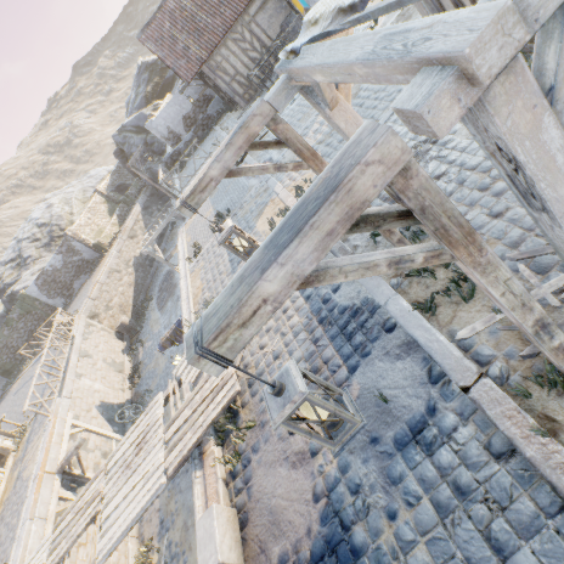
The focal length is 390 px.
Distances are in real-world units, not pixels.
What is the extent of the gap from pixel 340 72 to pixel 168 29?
21.2m

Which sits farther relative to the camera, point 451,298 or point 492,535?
point 451,298

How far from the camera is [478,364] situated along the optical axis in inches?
158

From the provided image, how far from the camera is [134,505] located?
7.25 meters

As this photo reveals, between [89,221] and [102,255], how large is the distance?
3457 mm

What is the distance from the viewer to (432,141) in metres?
6.58

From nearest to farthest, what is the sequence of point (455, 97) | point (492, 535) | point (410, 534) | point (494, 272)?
point (455, 97) → point (494, 272) → point (492, 535) → point (410, 534)

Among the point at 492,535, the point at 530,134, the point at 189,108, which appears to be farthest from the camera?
the point at 189,108

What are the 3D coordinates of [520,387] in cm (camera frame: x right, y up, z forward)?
(214, -93, 344)

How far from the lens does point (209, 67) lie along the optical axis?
19039 mm

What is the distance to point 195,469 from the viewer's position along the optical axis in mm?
6751

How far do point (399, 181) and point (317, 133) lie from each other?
9735 millimetres

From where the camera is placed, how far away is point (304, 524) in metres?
4.64

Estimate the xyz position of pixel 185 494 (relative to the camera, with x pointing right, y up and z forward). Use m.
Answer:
(-2.99, -6.58, 12.53)

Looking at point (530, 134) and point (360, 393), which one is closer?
point (530, 134)

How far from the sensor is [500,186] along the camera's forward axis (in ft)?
16.3

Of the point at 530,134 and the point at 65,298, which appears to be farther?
the point at 65,298

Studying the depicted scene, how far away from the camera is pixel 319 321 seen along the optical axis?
21.0 feet

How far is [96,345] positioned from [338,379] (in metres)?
20.8

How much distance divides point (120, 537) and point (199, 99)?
80.7 ft

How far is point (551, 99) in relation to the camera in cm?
186

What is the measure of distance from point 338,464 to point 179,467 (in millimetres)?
3443

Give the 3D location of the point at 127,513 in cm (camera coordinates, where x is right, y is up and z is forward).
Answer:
(-278, -415, 729)
